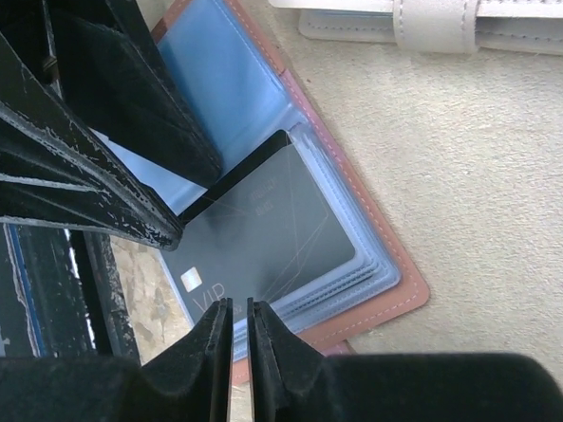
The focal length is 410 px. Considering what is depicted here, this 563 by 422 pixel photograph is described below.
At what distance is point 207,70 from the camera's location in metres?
0.17

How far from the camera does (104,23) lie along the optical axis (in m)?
0.14

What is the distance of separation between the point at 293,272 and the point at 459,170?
0.219ft

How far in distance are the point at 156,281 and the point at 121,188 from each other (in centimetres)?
9.9

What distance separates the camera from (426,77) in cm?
14.2

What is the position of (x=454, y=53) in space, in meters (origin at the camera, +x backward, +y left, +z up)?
(-0.128, -0.051, 0.047)

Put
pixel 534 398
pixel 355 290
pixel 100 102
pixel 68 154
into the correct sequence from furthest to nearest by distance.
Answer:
1. pixel 100 102
2. pixel 355 290
3. pixel 68 154
4. pixel 534 398

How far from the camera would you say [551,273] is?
132 mm

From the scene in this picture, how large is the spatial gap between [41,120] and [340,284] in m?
0.11

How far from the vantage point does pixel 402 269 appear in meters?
0.15

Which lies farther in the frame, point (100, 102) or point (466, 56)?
point (100, 102)

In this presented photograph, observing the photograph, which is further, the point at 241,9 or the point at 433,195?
the point at 241,9

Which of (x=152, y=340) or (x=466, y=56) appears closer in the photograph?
(x=466, y=56)

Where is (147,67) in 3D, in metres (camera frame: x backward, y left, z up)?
(-0.153, 0.051, 0.054)

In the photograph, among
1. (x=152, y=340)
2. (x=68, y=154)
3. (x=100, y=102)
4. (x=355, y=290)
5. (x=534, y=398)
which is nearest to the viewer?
(x=534, y=398)

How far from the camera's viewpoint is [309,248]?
0.500 feet

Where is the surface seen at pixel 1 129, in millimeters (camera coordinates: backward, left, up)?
(-127, 92, 27)

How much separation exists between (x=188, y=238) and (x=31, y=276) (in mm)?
161

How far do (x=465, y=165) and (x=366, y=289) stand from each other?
5.2cm

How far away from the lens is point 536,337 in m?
0.14

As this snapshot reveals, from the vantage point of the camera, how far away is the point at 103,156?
12.6 centimetres

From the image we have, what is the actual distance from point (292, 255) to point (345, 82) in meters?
0.07

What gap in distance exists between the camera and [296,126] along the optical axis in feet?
0.51
